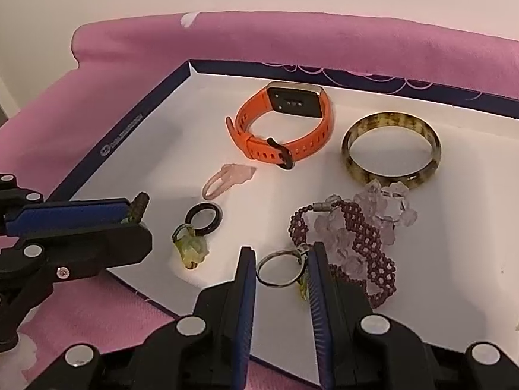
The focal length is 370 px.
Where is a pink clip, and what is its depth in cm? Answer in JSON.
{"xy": [229, 176], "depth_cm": 22.5}
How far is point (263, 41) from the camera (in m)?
0.33
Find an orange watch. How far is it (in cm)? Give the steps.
Pixel: (282, 98)
Edges: (244, 153), (325, 93)
Size in the image = √((325 - 244)² + (153 - 93)²) = 101 px
Physical size ≈ 6.7 cm
Depth = focal length · physical size / size in the image = 370 · 6.7 / 101 = 24.5 cm
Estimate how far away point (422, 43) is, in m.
0.26
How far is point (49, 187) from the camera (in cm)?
27.3
